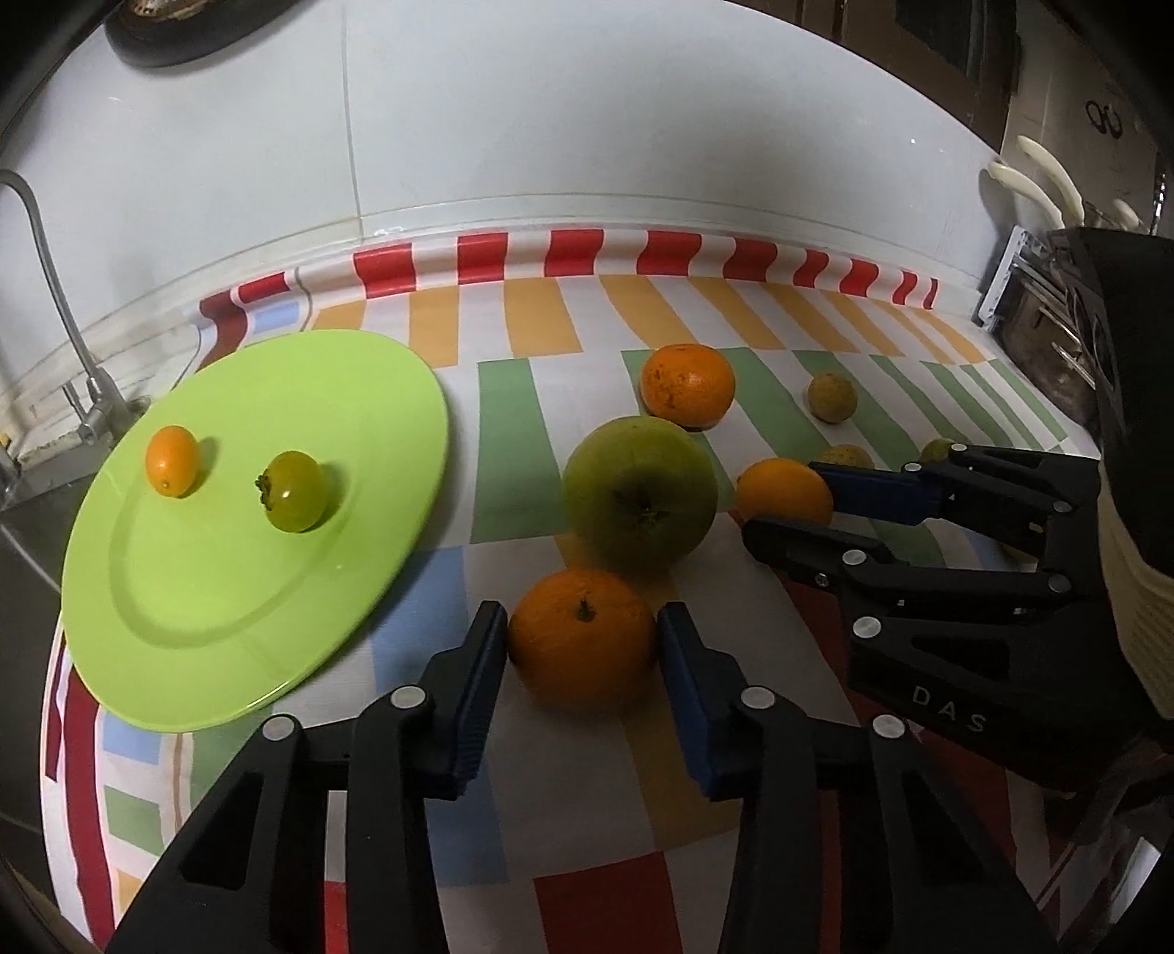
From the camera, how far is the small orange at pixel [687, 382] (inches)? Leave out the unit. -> 7.1
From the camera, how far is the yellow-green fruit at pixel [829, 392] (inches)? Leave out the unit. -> 8.0
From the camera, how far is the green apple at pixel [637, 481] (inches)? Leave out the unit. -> 5.0
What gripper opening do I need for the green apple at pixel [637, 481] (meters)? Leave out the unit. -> 0.047
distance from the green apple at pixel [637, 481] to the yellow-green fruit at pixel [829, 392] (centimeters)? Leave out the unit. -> 14.4
